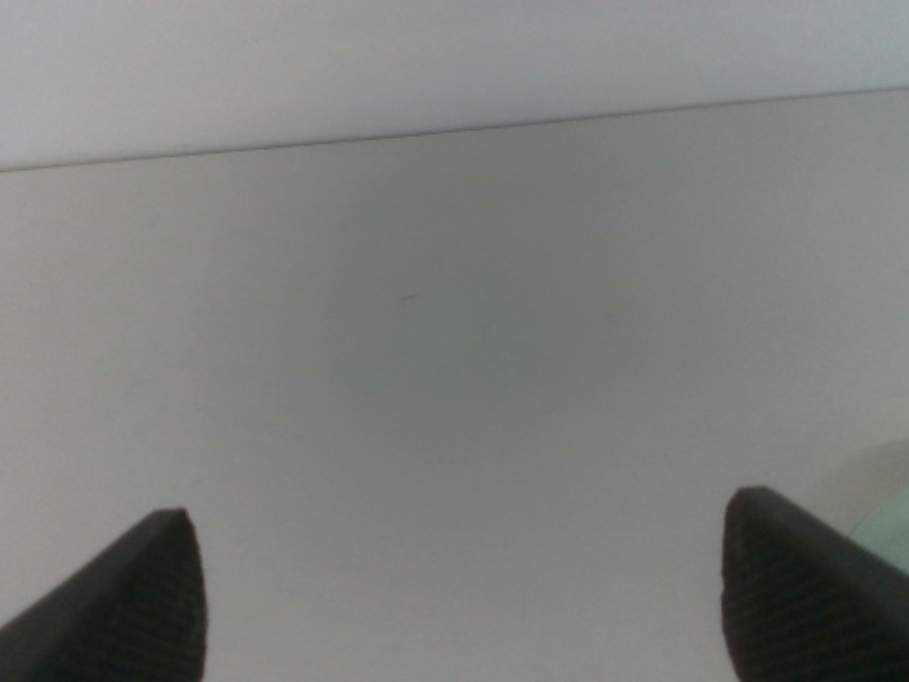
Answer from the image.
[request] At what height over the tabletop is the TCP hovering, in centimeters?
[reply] The tips are 29.4 centimeters up.
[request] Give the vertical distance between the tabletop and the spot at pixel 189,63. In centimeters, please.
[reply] It's 7.5 centimeters up.
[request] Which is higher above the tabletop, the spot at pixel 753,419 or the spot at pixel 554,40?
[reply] The spot at pixel 554,40 is higher.
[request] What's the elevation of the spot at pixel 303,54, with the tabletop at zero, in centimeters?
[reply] Its height is 7.6 centimeters.
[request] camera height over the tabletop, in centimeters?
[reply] The camera is at 41.2 centimeters.
